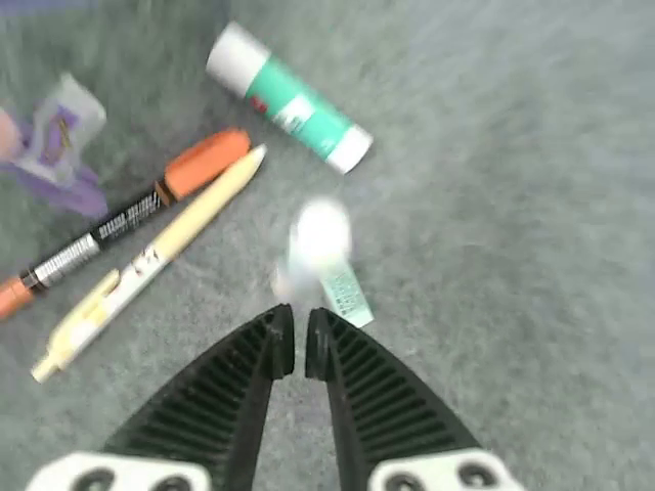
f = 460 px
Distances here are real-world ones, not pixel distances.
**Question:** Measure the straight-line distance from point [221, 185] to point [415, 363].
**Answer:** Somewhere around 13.9 centimeters.

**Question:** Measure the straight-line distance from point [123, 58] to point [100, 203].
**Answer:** Somewhere around 6.7 centimeters.

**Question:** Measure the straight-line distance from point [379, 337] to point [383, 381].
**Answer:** Somewhere around 14.8 centimeters.

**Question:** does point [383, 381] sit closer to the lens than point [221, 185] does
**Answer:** yes

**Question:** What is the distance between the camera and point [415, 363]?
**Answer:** Looks like 25.3 centimeters.

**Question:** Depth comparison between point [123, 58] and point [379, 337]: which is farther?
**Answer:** Point [379, 337].

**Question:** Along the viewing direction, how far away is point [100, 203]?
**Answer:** 21.3 centimeters, roughly.

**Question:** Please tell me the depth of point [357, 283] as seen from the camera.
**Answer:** Roughly 24.4 centimeters from the viewpoint.

